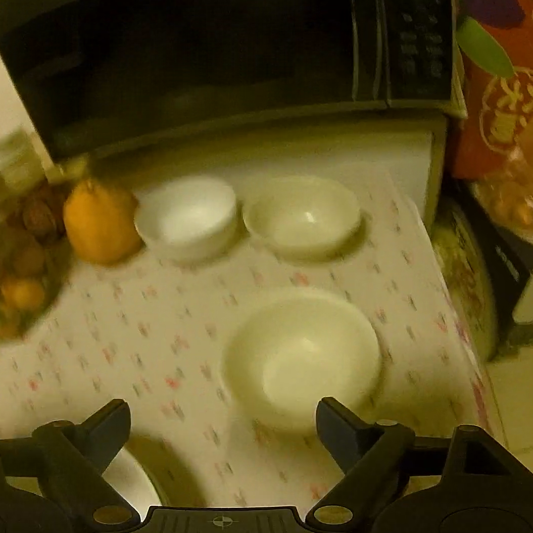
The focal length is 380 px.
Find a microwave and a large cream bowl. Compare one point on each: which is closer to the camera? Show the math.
Microwave: pixel (223, 41), depth ≈ 26.1 cm
Large cream bowl: pixel (300, 355), depth ≈ 29.0 cm
Comparison: 26.1 < 29.0
Answer: microwave
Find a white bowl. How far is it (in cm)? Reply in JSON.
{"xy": [189, 215], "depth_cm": 41.4}
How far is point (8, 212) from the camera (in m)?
0.37
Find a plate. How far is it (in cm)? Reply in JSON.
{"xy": [137, 481], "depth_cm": 24.1}
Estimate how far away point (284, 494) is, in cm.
23.2
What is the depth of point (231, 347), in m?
0.27
